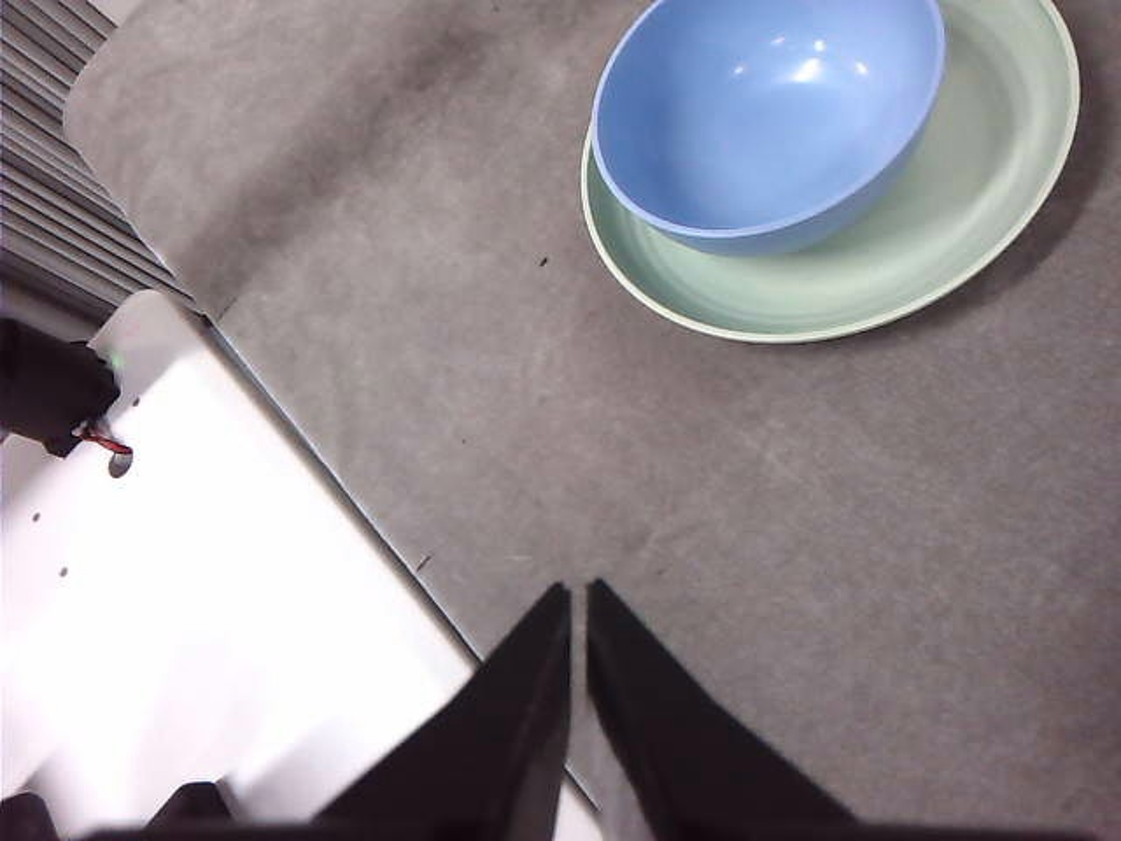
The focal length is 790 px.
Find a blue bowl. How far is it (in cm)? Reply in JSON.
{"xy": [757, 123], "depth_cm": 36.6}
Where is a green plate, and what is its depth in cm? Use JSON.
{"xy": [990, 156], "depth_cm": 31.2}
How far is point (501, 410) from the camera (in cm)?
37.7
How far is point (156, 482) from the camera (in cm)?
45.2
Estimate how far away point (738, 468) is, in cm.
32.2
